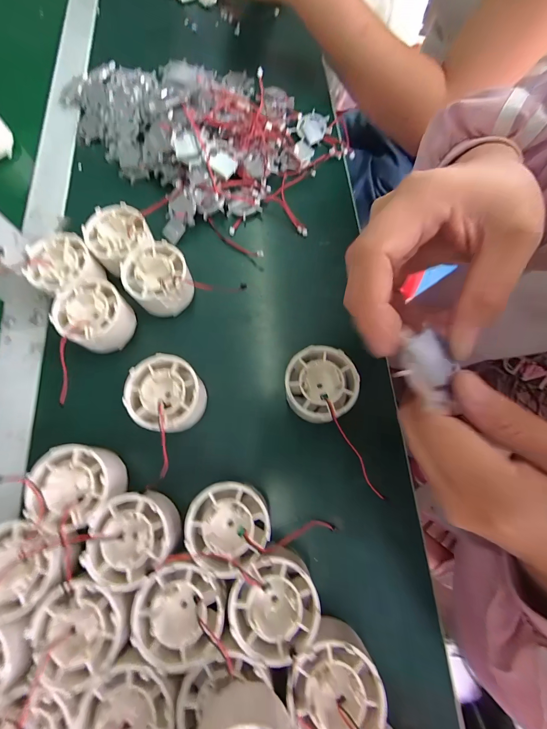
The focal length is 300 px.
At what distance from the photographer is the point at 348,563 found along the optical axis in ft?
0.704

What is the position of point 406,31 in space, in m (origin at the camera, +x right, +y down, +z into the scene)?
(0.300, -0.754, 0.690)

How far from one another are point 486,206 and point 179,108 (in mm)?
294

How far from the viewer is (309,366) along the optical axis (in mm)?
224

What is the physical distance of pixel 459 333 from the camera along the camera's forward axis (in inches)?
5.11

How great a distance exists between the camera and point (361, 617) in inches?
8.14

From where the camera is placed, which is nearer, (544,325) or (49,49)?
(544,325)

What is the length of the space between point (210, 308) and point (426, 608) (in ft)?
0.958

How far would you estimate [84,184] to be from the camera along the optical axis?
327 mm

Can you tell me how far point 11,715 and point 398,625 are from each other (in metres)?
0.229

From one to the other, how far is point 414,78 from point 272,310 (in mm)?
301

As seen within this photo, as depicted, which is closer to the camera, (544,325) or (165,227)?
(544,325)

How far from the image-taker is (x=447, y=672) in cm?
19.7

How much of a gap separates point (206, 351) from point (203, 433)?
3.18 inches

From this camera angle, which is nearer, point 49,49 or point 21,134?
point 49,49

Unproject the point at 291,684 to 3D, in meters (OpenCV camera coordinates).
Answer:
(0.010, 0.176, 0.167)

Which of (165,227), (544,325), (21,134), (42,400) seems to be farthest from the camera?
(21,134)

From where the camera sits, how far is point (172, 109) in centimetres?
28.3

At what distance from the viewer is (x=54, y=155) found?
0.345 metres

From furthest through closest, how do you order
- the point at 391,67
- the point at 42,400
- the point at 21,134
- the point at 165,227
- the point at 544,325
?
the point at 21,134, the point at 391,67, the point at 165,227, the point at 42,400, the point at 544,325

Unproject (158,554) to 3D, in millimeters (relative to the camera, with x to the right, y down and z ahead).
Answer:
(-72, 118, 190)

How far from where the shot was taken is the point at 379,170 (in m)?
0.495

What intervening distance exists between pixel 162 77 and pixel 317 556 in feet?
1.797
